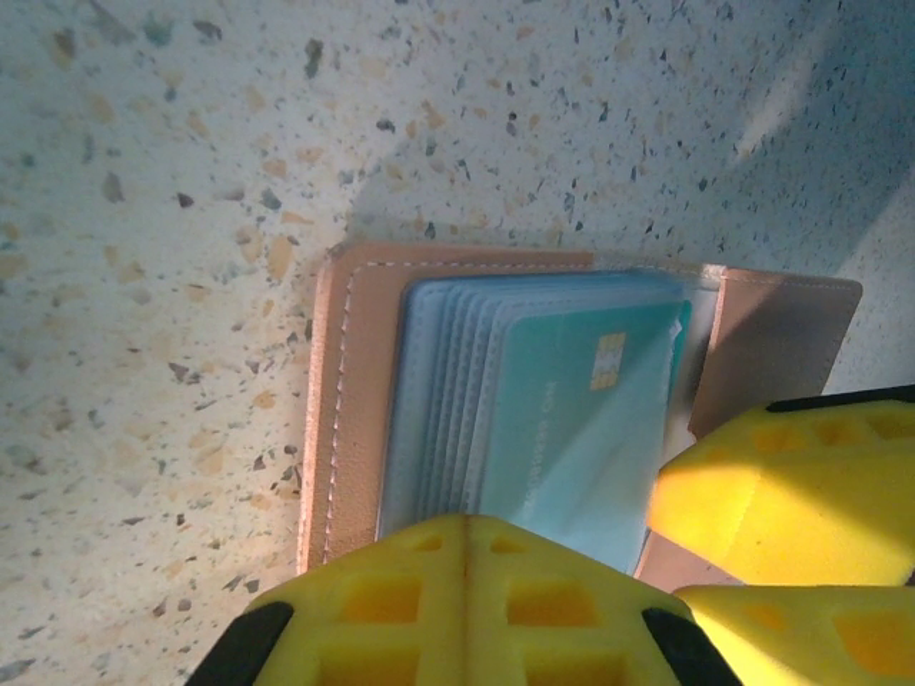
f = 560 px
The side of the image the card holder @ (795, 313) must move toward to reach the teal credit card @ (576, 435) is the left.
The way the card holder @ (795, 313) must go, vertically in the frame, to land at the teal credit card @ (576, 435) is down.
